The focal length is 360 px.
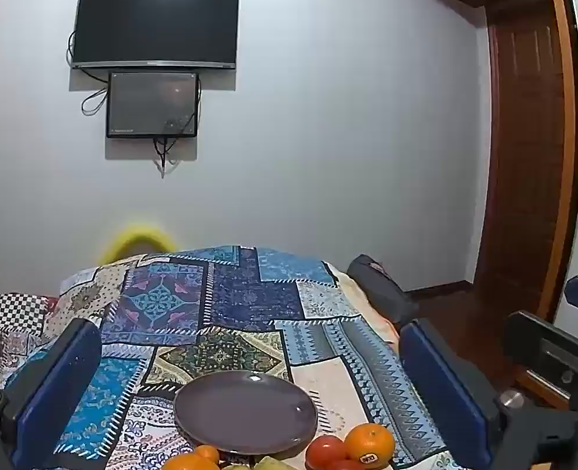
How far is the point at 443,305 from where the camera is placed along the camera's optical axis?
2.22 meters

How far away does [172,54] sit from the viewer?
52.45 inches

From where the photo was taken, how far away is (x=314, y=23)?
5.183 ft

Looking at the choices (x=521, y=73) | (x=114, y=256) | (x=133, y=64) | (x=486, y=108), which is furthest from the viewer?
(x=486, y=108)

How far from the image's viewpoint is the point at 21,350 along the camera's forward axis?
721 mm

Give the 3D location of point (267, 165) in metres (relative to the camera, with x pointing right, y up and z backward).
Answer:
(-0.099, 0.326, -1.678)

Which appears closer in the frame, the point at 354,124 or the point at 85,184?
the point at 85,184

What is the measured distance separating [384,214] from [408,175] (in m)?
0.27

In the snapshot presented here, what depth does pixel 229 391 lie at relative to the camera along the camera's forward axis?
1.641ft

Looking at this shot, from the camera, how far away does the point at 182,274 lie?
808 mm

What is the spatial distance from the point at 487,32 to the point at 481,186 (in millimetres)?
1082

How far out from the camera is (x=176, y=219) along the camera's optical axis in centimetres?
158.6

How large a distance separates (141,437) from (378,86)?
1.89 m

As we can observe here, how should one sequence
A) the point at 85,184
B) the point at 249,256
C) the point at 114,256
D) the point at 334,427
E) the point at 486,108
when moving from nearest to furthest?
the point at 334,427 < the point at 249,256 < the point at 85,184 < the point at 114,256 < the point at 486,108

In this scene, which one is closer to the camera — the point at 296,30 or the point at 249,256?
the point at 249,256

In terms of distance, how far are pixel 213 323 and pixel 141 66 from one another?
46.61 inches

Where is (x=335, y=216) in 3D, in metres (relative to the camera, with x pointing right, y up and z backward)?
(0.245, 0.097, -1.879)

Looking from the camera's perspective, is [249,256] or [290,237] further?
[290,237]

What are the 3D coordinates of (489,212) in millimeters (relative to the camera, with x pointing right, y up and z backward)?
(1365, 134, -2163)

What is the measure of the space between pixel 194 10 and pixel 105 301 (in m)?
1.28

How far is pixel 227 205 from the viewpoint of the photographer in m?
1.66

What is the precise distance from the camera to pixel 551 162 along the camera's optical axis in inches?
65.02

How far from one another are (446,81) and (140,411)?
2275 millimetres
